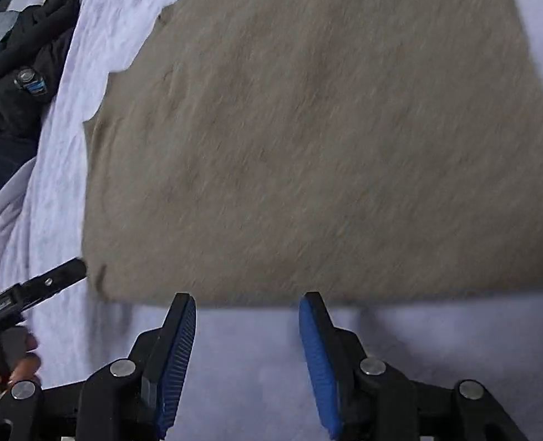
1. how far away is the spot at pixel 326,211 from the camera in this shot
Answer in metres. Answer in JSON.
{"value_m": 0.16}
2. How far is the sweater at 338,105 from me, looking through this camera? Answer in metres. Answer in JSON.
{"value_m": 0.16}
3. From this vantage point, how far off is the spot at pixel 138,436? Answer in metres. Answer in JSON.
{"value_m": 0.07}
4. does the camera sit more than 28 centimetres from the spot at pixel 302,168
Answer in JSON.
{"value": false}
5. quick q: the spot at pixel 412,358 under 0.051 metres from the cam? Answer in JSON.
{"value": false}
